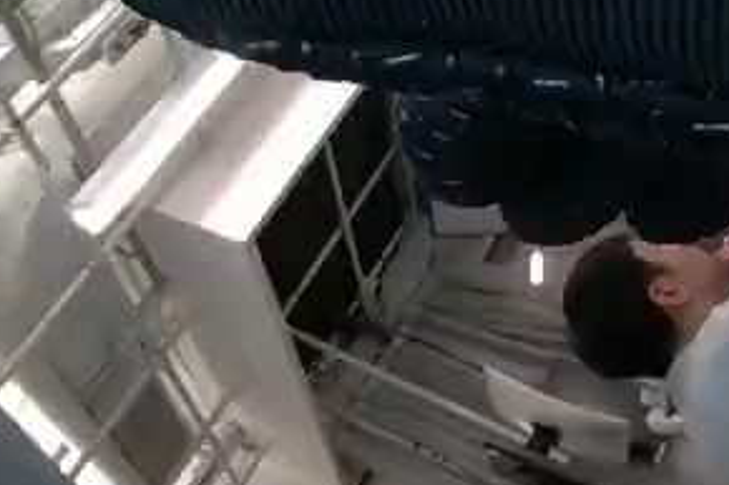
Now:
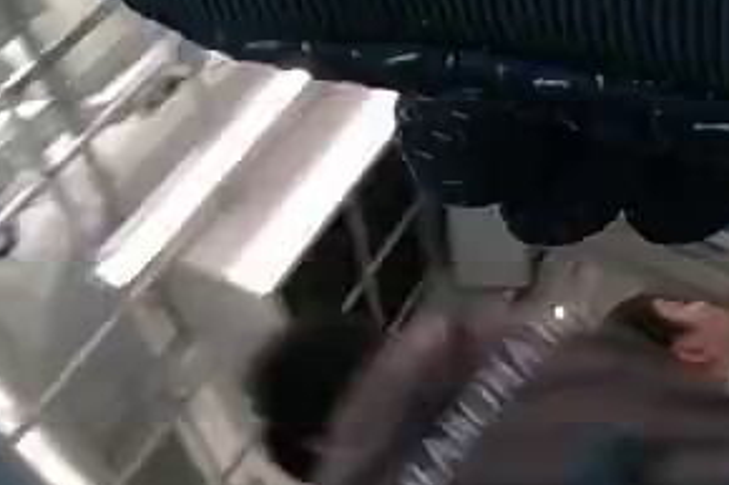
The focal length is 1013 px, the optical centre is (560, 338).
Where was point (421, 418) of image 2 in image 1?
moved
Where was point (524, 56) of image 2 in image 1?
on the gripper
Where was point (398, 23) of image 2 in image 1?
on the gripper
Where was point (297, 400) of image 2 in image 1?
moved
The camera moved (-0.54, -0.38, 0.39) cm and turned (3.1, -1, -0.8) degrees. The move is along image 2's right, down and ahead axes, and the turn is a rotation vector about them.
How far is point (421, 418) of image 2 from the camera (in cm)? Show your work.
Match in image 1: it moved, so can't triangulate
Depth ~ 69.7 cm
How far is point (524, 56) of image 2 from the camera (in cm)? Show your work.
Match in image 1: it moves with the camera, so can't triangulate
Depth ~ 7.3 cm
